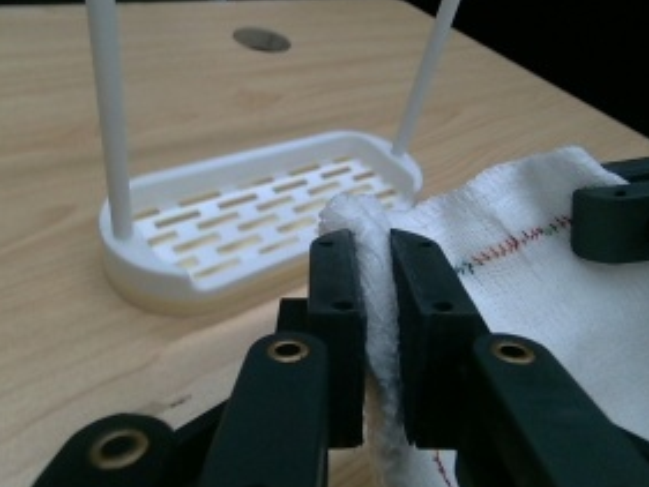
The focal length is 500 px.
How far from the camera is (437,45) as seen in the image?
0.238 meters

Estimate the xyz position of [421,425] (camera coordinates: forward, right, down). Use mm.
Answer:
(82, 16, 30)

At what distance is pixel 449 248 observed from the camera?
12.5 cm

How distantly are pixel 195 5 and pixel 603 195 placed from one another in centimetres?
42.8

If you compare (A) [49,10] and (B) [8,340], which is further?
(A) [49,10]

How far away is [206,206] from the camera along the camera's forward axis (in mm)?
236

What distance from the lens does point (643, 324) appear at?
13.6cm

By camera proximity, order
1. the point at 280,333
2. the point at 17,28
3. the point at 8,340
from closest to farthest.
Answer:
the point at 280,333, the point at 8,340, the point at 17,28

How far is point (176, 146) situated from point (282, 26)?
22.7 centimetres

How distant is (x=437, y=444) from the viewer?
3.25 inches

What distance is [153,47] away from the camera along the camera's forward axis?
14.69 inches

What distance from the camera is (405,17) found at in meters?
0.560

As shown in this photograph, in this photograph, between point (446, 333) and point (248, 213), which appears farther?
point (248, 213)

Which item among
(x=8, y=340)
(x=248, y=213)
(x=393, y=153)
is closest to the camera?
(x=8, y=340)

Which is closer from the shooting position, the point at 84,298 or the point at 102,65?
the point at 102,65

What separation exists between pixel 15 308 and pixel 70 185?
7.8 cm

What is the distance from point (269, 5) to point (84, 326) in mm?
404

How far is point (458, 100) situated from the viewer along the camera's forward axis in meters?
0.421

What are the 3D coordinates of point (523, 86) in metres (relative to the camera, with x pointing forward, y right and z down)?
(0.478, 0.189, -0.150)

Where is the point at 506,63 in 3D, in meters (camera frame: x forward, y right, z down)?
(0.521, 0.189, -0.187)

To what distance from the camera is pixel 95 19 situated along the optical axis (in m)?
0.136

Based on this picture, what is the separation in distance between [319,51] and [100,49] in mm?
319
